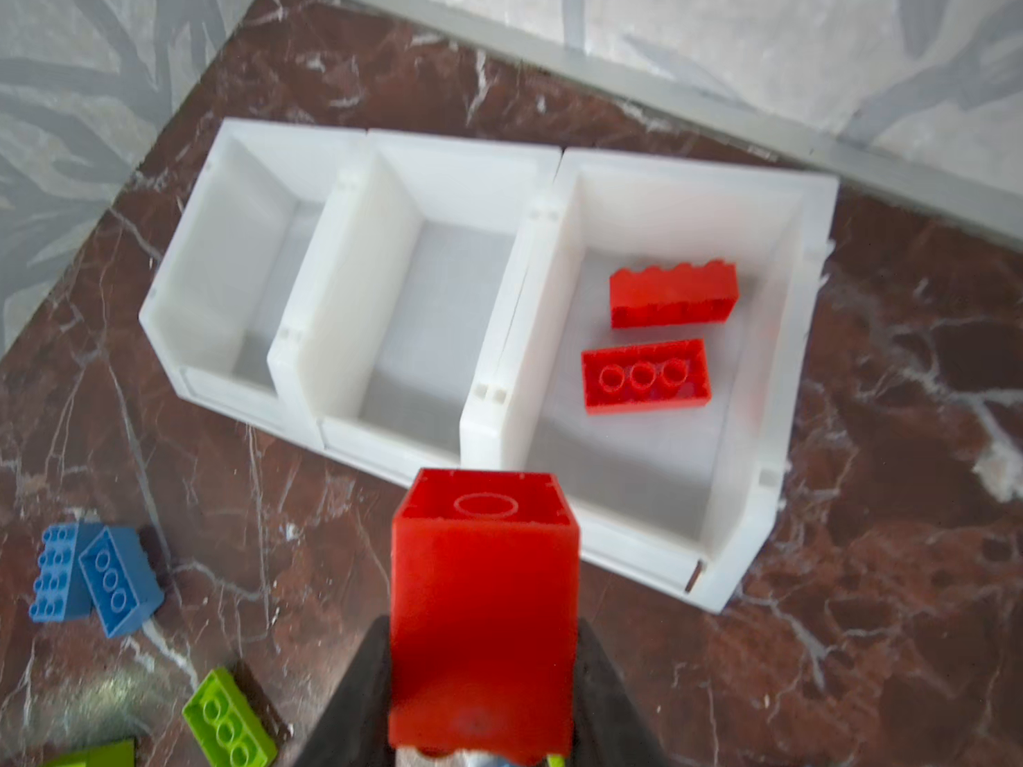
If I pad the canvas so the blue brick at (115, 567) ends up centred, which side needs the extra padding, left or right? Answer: left
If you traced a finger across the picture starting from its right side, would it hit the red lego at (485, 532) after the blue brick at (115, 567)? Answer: no
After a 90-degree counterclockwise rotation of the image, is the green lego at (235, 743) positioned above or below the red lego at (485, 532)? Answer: below
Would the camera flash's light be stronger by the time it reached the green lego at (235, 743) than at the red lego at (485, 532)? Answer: no
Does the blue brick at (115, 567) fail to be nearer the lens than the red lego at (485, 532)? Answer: yes
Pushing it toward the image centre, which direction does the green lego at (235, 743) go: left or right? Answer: right
